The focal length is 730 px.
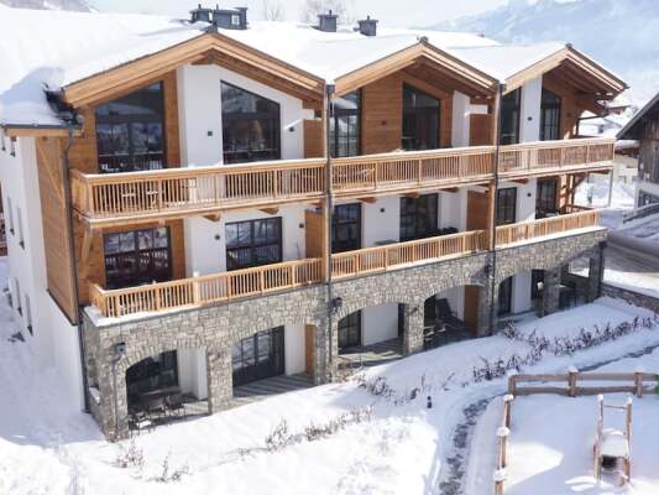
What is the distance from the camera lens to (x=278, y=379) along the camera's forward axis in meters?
21.7

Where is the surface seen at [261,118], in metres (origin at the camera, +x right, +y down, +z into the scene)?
(-1.90, -3.62, 20.49)

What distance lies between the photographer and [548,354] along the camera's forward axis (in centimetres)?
2263

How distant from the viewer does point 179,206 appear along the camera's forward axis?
58.2 feet

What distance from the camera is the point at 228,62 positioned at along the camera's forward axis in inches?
751

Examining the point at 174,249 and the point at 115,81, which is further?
the point at 174,249

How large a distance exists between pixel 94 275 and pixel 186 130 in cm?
439

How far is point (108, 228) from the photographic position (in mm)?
18476

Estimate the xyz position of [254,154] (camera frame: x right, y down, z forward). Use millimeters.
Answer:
(-2120, -2627, 20585)

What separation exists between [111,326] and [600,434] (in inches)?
444

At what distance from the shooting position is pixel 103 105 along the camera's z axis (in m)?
18.2

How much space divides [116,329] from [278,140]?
7111mm

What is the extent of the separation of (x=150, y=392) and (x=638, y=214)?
31059mm

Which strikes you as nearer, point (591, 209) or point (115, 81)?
point (115, 81)

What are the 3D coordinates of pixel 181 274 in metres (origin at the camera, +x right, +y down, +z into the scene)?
(-4.03, 0.72, 19.94)

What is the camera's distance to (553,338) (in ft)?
78.0

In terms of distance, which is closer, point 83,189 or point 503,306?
point 83,189

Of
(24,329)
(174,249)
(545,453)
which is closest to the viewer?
(545,453)

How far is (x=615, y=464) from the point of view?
15202 mm

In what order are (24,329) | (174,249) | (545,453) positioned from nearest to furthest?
(545,453) → (174,249) → (24,329)

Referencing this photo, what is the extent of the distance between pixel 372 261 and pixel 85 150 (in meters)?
8.55

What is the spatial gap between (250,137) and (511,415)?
10.2 meters

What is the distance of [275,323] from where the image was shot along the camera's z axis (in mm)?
19899
